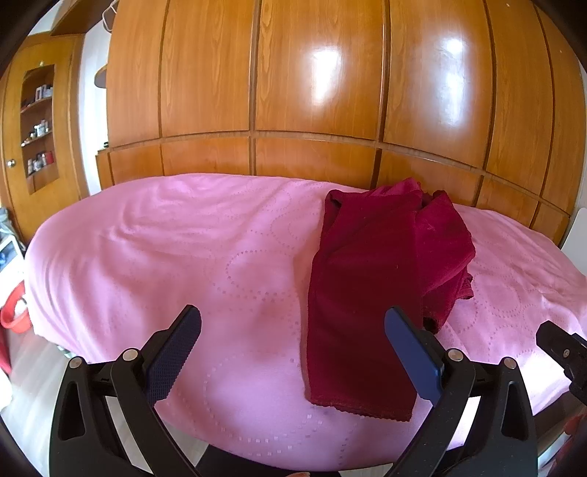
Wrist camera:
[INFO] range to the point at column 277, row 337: 198 mm.
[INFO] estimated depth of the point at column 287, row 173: 652 mm.
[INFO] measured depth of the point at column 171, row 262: 284 mm.
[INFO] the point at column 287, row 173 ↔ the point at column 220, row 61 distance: 414 mm.
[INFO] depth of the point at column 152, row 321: 191 mm.
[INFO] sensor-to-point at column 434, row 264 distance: 205 mm.
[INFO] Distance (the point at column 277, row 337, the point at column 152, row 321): 133 mm.
